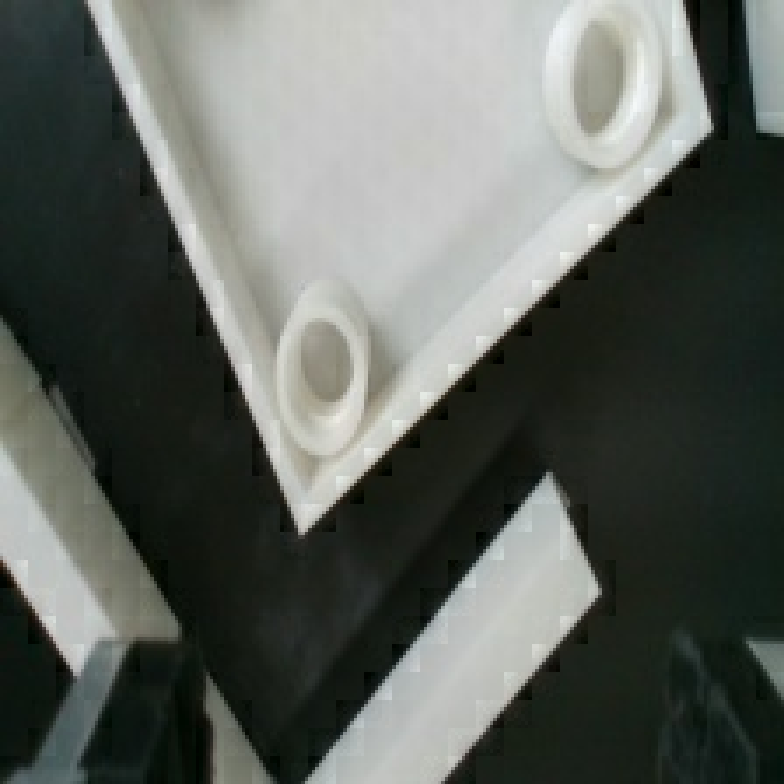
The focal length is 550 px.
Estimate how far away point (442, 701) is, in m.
0.223
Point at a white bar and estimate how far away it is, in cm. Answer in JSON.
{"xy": [533, 582], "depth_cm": 21.6}
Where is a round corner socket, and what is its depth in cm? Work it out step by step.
Position in the image: (320, 425)
Endpoints: (278, 369), (369, 369)
Size in the image = 369 - 278 = 91 px
Physical size ~ 3.2 cm
Depth = focal length * physical size / size in the image = 550 * 3.2 / 91 = 19.3 cm
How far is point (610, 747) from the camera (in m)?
0.258
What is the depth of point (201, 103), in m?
0.201
